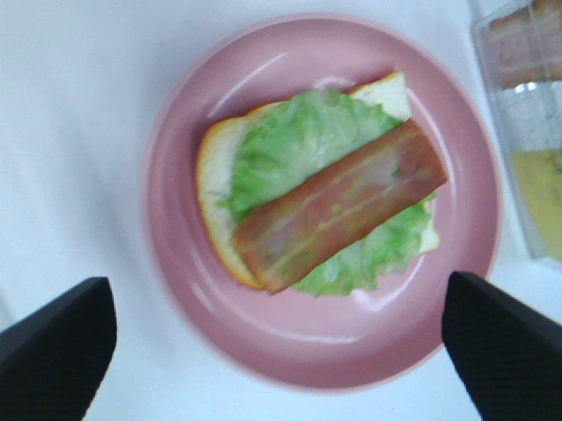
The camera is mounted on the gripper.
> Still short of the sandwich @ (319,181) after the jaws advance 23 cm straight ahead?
nope
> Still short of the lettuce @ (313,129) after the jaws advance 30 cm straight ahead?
nope
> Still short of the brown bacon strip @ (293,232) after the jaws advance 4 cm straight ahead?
yep
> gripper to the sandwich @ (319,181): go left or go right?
Pretty sure it's right.
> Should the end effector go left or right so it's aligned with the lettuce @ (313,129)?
Right, as far as I can tell.
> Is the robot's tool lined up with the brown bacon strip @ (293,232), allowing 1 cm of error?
nope
